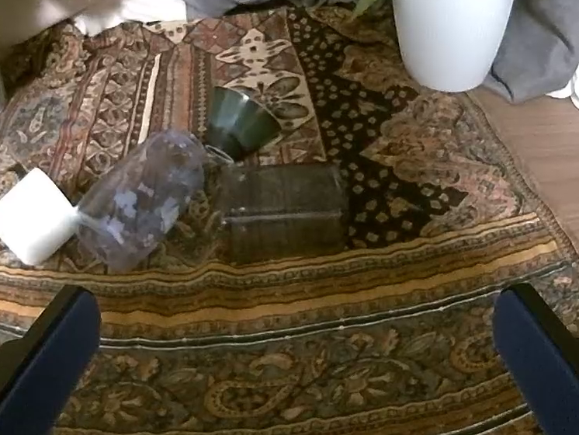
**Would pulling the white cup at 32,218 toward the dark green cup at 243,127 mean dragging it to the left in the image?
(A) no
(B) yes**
(A) no

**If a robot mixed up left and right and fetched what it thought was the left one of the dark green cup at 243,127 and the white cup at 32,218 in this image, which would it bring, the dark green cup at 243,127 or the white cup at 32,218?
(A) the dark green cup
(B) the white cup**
(A) the dark green cup

